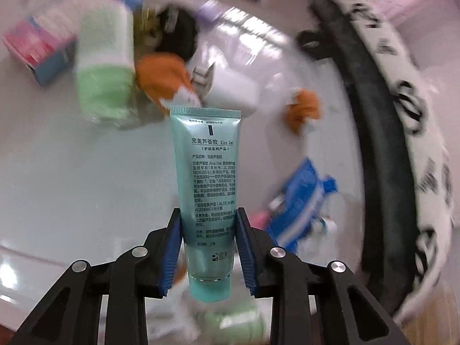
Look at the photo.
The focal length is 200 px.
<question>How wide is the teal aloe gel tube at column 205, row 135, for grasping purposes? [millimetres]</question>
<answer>Around 29 mm across.</answer>
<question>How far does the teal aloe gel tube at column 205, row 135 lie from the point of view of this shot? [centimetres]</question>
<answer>Roughly 9.3 cm from the viewpoint.</answer>
